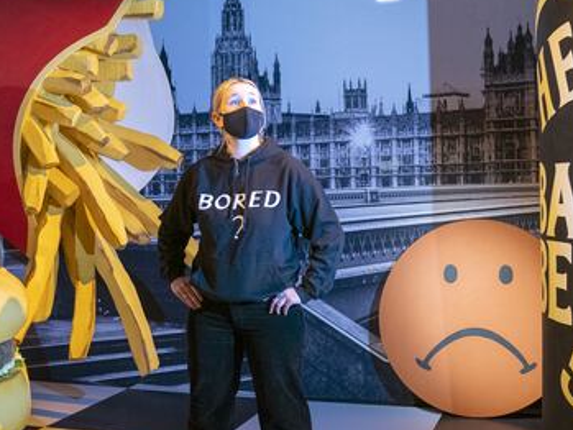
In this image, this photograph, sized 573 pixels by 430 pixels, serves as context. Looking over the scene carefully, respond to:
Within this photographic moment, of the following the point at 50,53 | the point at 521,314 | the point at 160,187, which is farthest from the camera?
the point at 160,187

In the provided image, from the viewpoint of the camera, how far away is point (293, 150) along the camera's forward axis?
4.05 m

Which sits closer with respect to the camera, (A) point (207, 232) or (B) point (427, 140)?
(A) point (207, 232)

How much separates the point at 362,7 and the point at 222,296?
6.28 feet

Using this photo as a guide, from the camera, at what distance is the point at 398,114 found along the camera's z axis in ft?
12.9

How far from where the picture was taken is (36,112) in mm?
3074

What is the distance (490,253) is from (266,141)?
1371 mm

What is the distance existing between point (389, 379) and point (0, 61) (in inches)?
78.8

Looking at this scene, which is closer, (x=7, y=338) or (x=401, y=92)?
(x=7, y=338)

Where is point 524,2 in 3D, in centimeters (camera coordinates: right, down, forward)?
(93, -84, 376)

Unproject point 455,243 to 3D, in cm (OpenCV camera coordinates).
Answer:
(65, 11, 371)

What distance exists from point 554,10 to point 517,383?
4.74 feet

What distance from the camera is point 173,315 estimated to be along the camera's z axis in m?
4.24

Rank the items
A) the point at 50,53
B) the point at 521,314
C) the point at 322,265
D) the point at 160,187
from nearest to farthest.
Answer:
1. the point at 322,265
2. the point at 50,53
3. the point at 521,314
4. the point at 160,187

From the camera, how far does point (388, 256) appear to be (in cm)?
395

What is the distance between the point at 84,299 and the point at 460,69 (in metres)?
1.73

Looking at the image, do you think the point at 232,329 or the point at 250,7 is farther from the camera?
the point at 250,7

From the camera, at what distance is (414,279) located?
3750 millimetres

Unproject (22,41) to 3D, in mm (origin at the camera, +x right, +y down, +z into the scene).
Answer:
(-871, -571, 3070)

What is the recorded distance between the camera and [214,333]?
2478 mm

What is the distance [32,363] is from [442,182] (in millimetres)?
2036

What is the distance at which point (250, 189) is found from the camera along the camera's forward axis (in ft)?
8.16

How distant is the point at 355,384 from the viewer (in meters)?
3.97
